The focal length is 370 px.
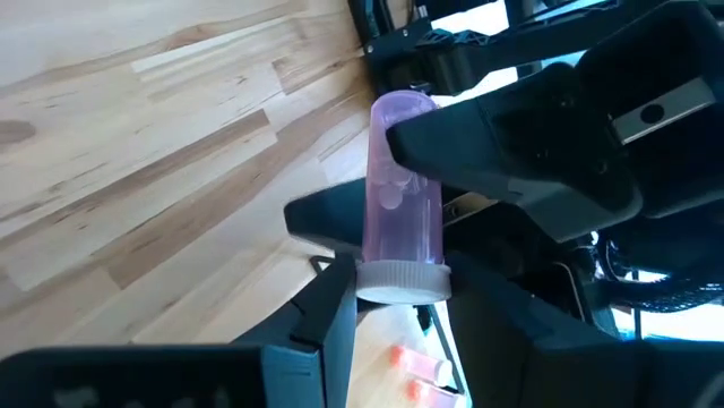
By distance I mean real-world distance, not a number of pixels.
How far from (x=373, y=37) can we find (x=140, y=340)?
49.8 cm

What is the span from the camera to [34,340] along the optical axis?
0.29 metres

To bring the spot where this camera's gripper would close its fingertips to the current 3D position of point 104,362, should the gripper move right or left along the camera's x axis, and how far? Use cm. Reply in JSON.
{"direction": "left", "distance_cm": 3.6}

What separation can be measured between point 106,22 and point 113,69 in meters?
0.04

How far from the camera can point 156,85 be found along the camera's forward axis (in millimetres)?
352

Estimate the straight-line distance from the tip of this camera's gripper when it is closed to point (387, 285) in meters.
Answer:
0.02

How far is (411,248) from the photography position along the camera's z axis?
0.329 feet

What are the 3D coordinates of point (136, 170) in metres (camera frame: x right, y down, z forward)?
(-0.219, -0.032, 0.342)

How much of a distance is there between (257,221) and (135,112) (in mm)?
170

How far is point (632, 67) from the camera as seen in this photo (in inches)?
4.86

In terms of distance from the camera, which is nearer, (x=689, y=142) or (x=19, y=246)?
(x=689, y=142)

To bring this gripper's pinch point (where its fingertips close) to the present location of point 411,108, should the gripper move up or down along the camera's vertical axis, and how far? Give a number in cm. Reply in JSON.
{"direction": "up", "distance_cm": 5.1}

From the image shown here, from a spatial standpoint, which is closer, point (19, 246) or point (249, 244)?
point (19, 246)

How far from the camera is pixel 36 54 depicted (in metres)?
0.29

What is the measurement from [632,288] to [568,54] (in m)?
0.38

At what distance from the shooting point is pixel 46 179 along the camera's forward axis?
0.961 ft

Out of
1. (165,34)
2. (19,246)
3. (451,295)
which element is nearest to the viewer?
(451,295)

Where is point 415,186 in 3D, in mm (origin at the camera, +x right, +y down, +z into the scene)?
(14, -5, 110)

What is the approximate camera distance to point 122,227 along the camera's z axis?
33.4 cm

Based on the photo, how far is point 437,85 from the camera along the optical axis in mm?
541

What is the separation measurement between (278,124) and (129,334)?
0.908 feet

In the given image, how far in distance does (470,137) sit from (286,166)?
0.38m

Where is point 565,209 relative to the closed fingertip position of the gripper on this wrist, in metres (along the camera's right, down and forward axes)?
(0.055, -0.017, 0.014)

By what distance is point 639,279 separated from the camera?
0.15 metres

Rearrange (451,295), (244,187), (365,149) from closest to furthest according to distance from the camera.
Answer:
(451,295)
(244,187)
(365,149)

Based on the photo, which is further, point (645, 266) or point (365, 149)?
point (365, 149)

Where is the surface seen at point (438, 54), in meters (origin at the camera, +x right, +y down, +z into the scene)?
(0.096, -0.207, 0.509)
